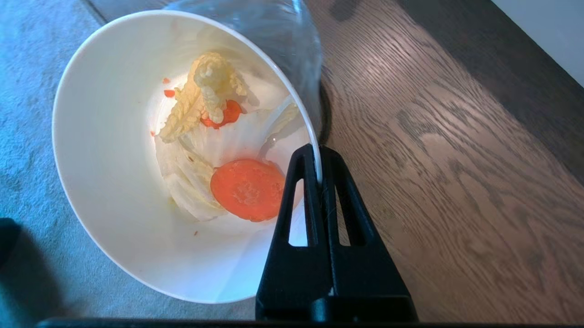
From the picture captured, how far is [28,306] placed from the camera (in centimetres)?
81.9

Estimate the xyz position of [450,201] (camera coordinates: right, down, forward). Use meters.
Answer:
(0.276, 0.065, 0.507)

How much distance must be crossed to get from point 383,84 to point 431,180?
188mm

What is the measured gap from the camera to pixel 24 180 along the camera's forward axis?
763 millimetres

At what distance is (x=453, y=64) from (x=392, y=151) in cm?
17.2

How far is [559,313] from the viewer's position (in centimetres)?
48.7

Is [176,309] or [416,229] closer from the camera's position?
[416,229]

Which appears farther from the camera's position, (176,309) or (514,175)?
(176,309)

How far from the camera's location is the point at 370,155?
1.745 feet

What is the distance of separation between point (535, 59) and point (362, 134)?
0.285 m

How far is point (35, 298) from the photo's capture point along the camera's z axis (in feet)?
2.643

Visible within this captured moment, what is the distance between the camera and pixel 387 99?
1.678 ft

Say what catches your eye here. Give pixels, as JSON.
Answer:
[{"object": "scraps", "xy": [219, 150]}]

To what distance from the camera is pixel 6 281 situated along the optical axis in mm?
830

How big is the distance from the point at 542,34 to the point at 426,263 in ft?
1.274

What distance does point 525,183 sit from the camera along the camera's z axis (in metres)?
0.474

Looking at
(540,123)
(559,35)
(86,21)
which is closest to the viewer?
(559,35)

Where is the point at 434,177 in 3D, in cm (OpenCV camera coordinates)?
(24.8, 2.4, 50.9)
